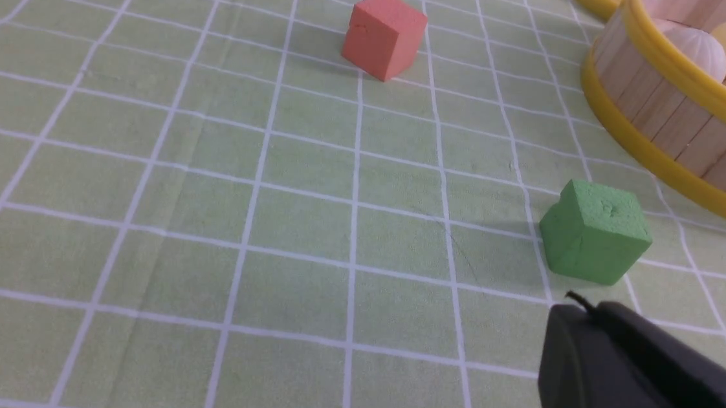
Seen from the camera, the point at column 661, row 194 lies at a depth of 14.0 inches.
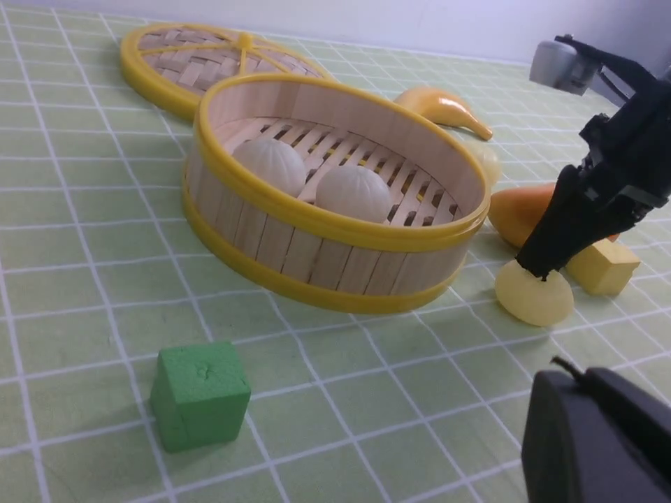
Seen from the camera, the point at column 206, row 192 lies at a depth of 16.0 inches.
